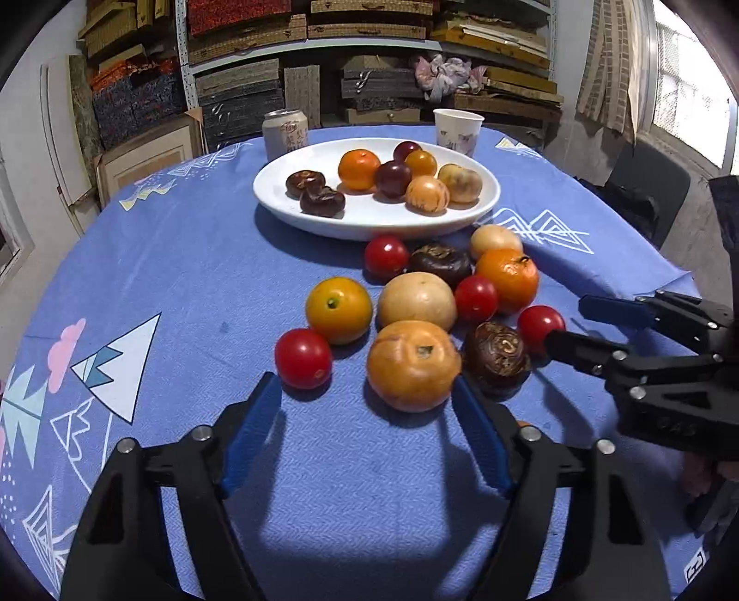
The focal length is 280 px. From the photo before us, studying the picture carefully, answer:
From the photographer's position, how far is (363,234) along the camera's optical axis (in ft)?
0.64

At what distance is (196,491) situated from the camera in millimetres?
46

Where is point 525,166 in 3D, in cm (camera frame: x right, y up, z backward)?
(27.8, 23.7, -39.2)

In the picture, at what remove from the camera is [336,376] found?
5.91 inches

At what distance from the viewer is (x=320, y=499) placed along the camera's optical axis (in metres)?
0.10

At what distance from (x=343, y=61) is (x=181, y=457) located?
1485 mm

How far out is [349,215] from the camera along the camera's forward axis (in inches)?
9.87

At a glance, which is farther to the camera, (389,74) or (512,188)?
(389,74)

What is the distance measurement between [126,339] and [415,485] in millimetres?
226

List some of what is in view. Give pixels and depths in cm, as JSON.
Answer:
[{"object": "red tomato", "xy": [303, 358], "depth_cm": 12.7}, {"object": "orange-brown fruit", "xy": [413, 365], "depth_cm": 11.6}]

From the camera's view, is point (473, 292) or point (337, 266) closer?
point (473, 292)

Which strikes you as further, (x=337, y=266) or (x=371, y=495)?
(x=337, y=266)

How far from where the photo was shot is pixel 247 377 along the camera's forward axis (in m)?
0.15

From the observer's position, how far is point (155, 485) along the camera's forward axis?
0.175 ft

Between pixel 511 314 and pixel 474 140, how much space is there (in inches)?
11.35

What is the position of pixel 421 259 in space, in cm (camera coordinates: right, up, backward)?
(3.8, 3.0, -18.7)

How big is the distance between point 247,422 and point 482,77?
5.049 feet

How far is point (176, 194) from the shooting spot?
1.134ft
